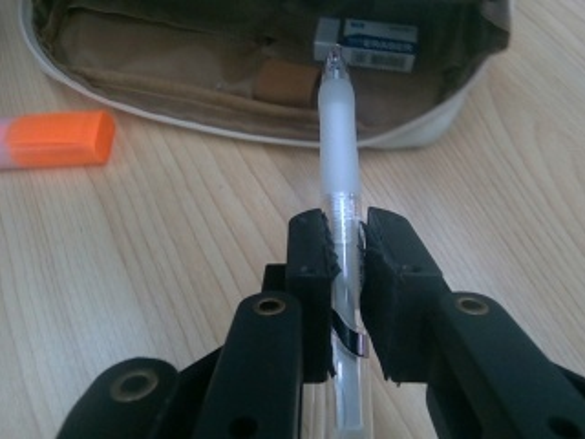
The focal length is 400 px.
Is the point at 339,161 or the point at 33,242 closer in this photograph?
the point at 339,161

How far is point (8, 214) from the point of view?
0.18 m

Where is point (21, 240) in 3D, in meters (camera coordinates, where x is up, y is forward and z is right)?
(-0.009, 0.172, -0.114)

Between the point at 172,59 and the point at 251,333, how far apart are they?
0.561ft

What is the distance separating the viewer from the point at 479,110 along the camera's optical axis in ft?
0.55

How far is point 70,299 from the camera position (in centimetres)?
15.8

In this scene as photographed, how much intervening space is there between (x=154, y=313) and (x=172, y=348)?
0.01 meters

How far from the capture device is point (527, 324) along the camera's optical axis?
0.13 meters

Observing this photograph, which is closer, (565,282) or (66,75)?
(565,282)

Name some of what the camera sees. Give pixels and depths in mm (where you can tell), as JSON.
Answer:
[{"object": "clear white pen", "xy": [339, 156]}, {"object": "eraser", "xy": [366, 44], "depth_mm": 166}, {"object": "small tan block", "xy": [287, 83], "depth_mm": 170}]

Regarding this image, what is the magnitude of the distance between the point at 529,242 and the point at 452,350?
4.06 inches

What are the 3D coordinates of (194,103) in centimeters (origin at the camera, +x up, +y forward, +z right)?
(5.3, 18.3, -4.4)

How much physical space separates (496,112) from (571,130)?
3.0 cm

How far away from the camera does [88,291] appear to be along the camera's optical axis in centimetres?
15.8

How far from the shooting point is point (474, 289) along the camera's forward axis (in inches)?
5.44

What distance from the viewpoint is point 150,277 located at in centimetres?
15.7

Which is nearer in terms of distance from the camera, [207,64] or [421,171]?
[421,171]

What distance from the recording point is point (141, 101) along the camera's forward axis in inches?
7.37
